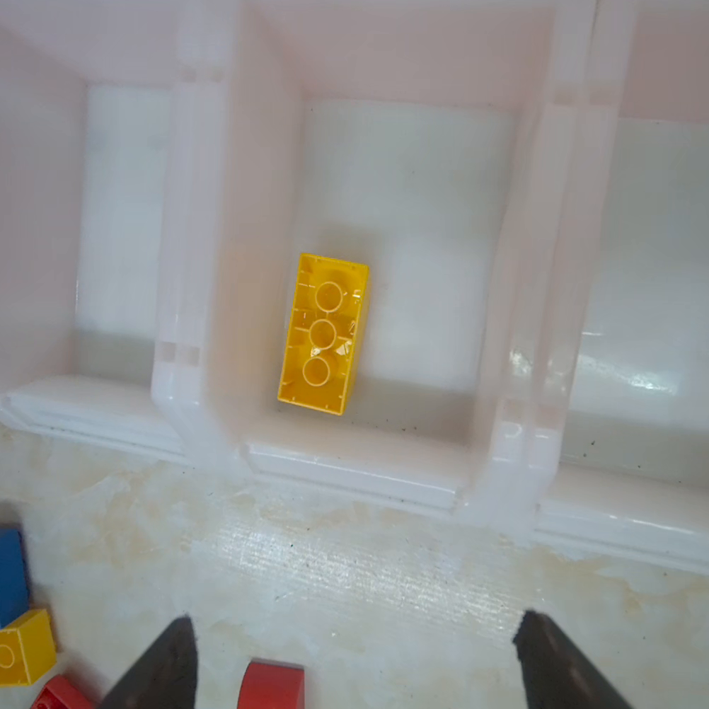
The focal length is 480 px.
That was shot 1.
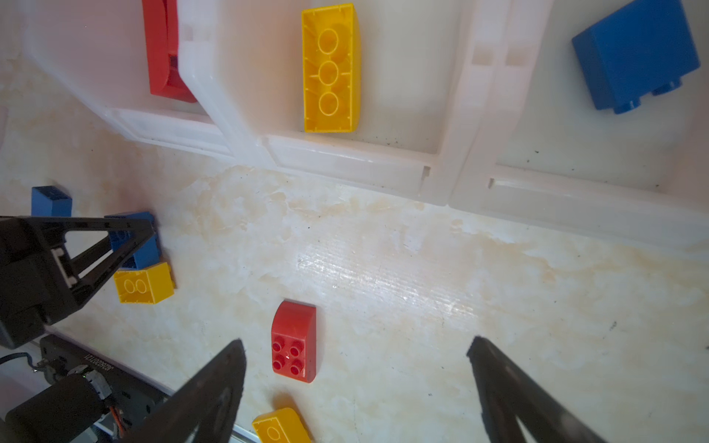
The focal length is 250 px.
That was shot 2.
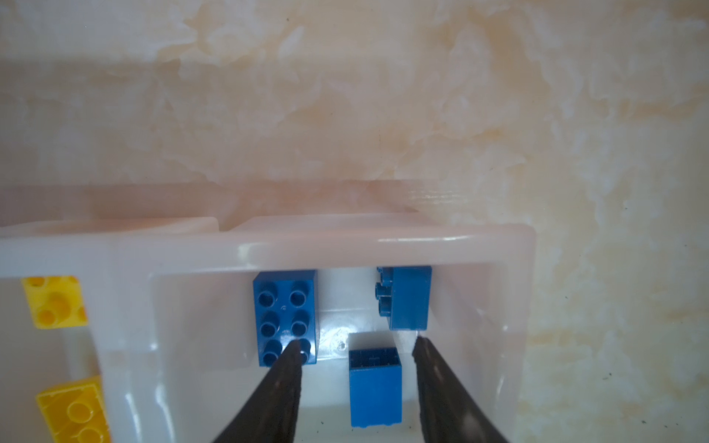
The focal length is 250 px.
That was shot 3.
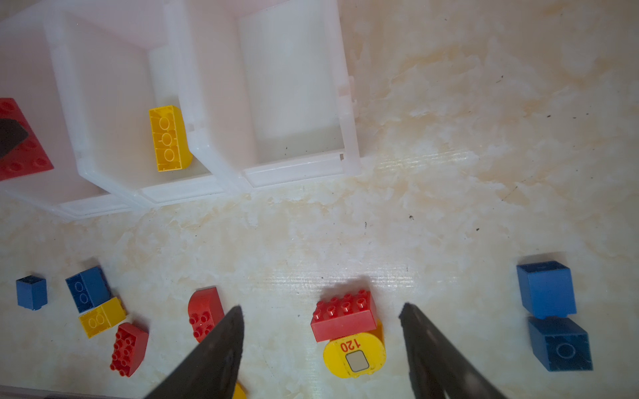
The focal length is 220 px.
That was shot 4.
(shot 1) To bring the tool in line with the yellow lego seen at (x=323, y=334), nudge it left.
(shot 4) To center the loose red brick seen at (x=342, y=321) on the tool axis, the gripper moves 2.2 centimetres right and 11.8 centimetres down.
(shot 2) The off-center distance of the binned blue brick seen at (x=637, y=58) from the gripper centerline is 13.2 centimetres right.
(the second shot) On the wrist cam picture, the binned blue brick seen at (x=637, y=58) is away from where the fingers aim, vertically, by 9.6 centimetres up.
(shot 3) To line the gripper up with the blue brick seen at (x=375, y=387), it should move 1.2 centimetres right and 6.6 centimetres down.
